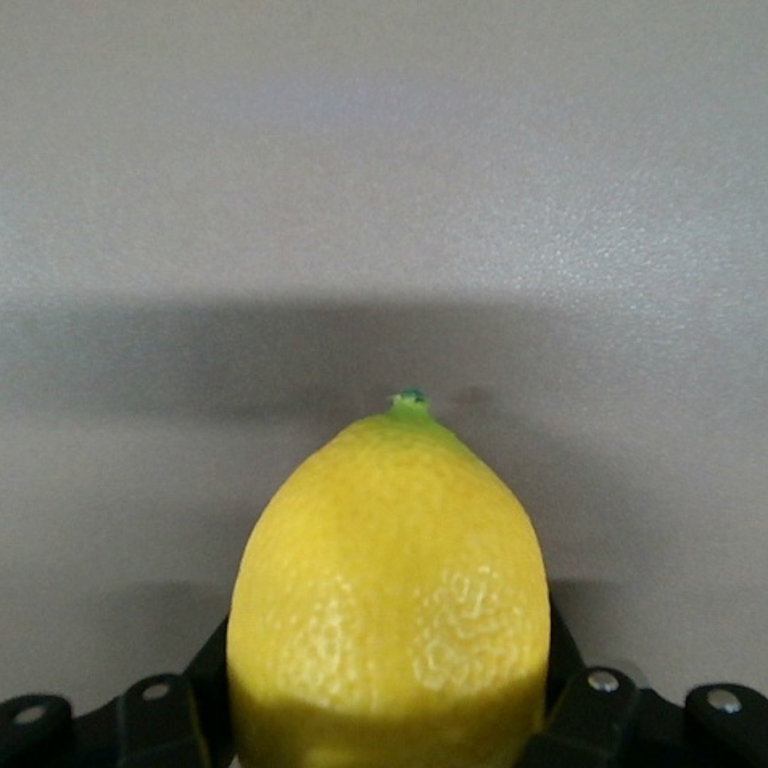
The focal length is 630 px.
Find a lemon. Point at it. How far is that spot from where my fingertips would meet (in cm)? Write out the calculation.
Where the fingertips would meet: at (397, 615), depth ≈ 16.4 cm
Lemon: at (390, 620), depth ≈ 10.7 cm
Forward = object depth - fingertip depth = 10.7 - 16.4 = -5.7 cm
Right of the fingertips ≈ 0.3 cm
Down from the fingertips ≈ -2.0 cm
Straight-line distance = √(forward² + right² + down²) = √((-5.7)² + 0.3² + (-2.0)²) = 6.0 cm
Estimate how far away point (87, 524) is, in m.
0.167
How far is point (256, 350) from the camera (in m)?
0.159
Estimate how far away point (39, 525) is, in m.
0.168
